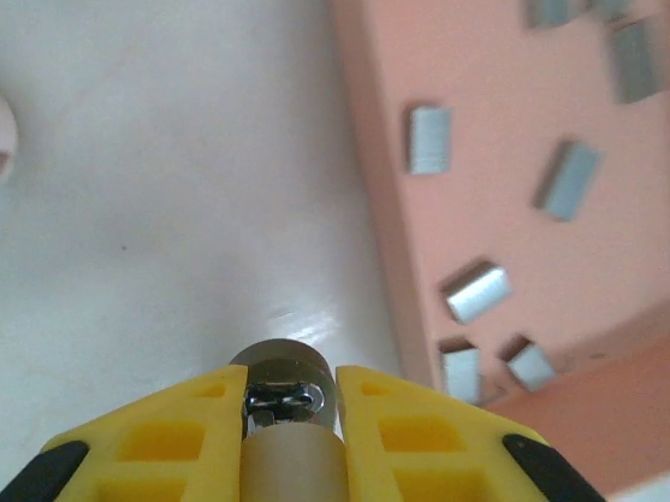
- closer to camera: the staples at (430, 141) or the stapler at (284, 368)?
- The stapler
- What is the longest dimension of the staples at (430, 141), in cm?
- 2.1 centimetres
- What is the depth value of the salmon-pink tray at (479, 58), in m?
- 0.150 metres
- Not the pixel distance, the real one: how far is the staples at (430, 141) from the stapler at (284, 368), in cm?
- 8.6 centimetres
